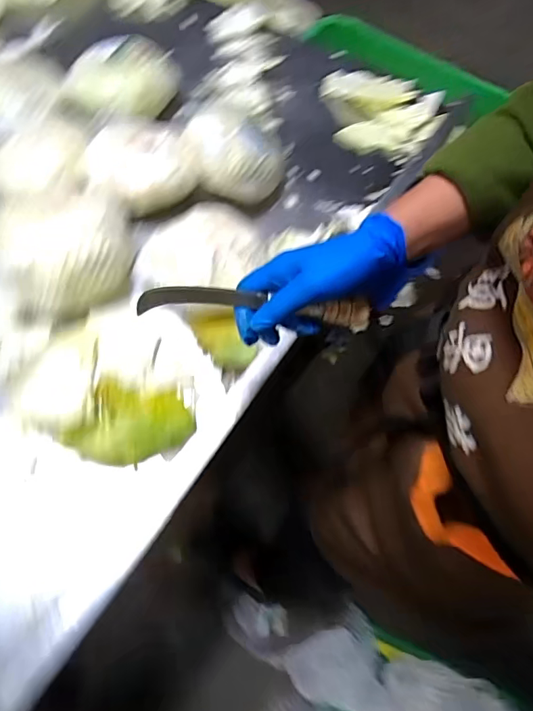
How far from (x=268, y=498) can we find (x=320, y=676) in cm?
37.7

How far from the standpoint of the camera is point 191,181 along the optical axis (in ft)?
2.177

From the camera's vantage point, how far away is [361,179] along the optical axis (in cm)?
76.5

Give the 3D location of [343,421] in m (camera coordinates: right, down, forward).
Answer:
(0.195, 0.153, 1.270)

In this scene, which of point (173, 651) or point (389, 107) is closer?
point (389, 107)

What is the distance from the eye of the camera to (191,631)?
1169mm

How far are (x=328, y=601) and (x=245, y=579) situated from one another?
0.198 metres

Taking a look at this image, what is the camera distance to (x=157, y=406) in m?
0.586

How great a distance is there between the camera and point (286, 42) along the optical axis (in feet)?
2.881

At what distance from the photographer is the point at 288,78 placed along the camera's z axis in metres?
0.839

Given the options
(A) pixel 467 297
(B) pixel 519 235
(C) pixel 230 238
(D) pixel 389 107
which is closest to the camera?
(B) pixel 519 235

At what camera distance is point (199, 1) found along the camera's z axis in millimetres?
909

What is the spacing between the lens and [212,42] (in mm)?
871

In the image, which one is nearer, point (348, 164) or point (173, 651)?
point (348, 164)

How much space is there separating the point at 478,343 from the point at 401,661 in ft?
3.092

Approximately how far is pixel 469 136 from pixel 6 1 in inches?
36.63

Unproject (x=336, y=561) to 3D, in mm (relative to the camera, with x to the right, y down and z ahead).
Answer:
(93, 268, 693)

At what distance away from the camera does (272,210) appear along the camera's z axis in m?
0.716

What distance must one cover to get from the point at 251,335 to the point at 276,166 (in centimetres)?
36.3

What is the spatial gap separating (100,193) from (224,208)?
0.555ft

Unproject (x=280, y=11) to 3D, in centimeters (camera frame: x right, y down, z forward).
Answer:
(3.9, -98.3, 128.0)

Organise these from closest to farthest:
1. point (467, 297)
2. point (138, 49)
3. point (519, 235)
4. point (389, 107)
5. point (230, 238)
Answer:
point (519, 235)
point (467, 297)
point (230, 238)
point (138, 49)
point (389, 107)

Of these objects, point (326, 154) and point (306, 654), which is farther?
point (306, 654)
